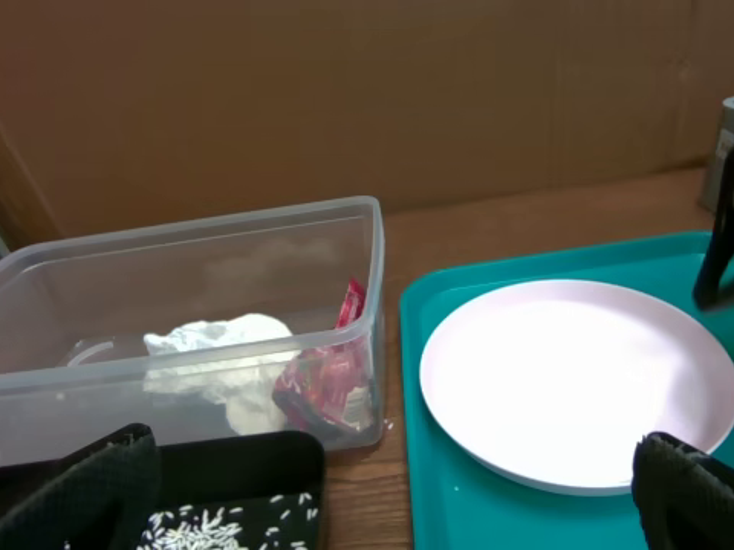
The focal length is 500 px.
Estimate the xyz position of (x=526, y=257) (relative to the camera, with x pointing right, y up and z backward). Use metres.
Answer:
(0.141, 0.015, -0.428)

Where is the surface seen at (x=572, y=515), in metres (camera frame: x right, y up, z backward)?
(0.104, -0.121, -0.241)

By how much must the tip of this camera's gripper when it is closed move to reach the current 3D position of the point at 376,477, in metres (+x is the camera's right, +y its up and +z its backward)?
(0.001, -0.084, -0.193)

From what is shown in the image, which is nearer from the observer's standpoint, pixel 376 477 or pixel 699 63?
pixel 376 477

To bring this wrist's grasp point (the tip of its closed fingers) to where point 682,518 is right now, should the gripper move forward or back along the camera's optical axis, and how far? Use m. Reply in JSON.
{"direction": "back", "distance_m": 0.018}

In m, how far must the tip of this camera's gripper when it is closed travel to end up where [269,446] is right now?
0.191

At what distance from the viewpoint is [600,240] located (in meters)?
0.472

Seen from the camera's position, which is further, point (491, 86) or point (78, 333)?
point (491, 86)

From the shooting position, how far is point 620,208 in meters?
0.521

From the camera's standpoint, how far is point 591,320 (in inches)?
13.83

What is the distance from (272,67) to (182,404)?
1.319ft

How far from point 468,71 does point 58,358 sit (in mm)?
487

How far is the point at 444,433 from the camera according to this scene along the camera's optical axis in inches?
11.94

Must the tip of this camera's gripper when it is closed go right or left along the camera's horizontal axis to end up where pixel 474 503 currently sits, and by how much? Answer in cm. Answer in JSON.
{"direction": "right", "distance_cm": 5.2}

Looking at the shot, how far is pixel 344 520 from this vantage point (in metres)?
0.269

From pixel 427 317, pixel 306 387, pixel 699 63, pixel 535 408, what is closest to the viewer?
pixel 306 387

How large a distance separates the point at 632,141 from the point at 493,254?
24.2cm

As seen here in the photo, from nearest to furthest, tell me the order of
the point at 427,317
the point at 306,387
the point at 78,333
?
the point at 306,387
the point at 427,317
the point at 78,333

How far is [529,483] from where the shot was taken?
0.254 m

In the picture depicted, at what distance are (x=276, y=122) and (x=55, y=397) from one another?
0.395 m

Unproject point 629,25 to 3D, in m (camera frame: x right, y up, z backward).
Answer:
(0.274, 0.261, -0.498)

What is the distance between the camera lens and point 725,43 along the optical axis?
503mm

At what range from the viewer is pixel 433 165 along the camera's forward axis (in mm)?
589

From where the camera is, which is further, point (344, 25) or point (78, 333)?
point (344, 25)

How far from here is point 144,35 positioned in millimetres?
548

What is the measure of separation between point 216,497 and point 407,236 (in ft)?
1.120

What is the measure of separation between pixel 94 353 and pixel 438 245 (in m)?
0.339
